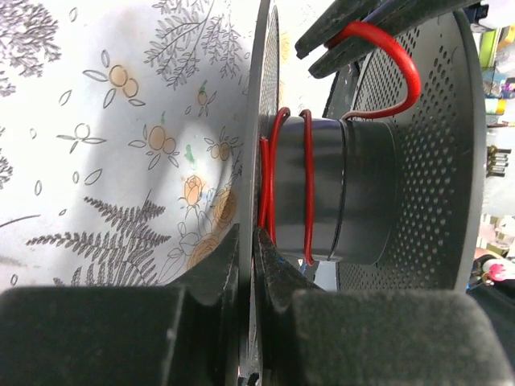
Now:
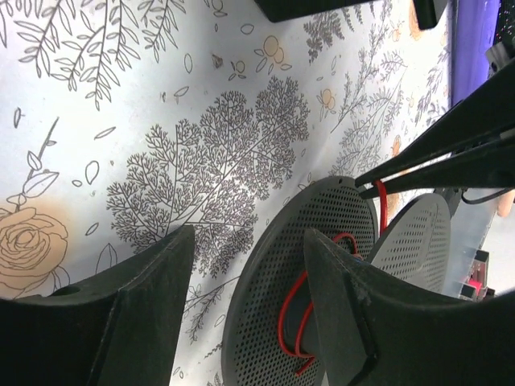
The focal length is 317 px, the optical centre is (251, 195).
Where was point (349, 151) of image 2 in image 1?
[179, 21]
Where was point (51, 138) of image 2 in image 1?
out of view
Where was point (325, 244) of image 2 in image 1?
on the gripper
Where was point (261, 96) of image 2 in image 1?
out of view
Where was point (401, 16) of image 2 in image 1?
out of view
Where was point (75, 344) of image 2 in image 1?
on the gripper
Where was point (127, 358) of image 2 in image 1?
on the gripper
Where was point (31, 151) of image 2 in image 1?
out of view
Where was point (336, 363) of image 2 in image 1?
on the gripper
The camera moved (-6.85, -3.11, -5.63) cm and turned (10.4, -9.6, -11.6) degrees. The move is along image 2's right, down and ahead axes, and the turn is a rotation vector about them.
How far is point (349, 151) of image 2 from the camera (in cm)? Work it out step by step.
In image 1: (179, 21)
Lens distortion: small
Corrected for the turn = (179, 21) rotated by (-10.4, 9.6, 11.6) degrees = (264, 87)
Shift in x = 264 - 349 = -85 px
Pixels from centre = 264 - 251 = 13 px
Depth = (focal length × move right - pixels from centre × move ahead) / shift = (317 × (-6.85) - 13 × (-5.63)) / (-85) = (-2171.45 - (-73.19)) / (-85) = -2098.26 / (-85) = 24.7 cm
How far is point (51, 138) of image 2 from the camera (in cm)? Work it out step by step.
In image 1: out of view, so can't triangulate
Depth ≈ 10.5 cm
